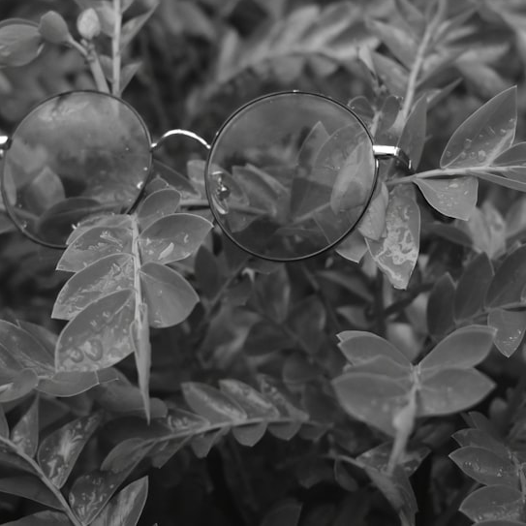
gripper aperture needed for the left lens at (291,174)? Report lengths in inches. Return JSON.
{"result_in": 2.1}
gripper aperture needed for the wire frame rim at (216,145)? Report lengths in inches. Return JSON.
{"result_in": 2.2}
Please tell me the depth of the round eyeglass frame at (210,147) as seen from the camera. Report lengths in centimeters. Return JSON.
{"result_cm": 34.4}
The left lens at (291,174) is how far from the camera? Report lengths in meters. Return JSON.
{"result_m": 0.346}
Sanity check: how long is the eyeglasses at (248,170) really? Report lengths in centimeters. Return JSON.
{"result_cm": 13.7}
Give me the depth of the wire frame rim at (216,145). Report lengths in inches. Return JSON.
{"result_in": 13.4}
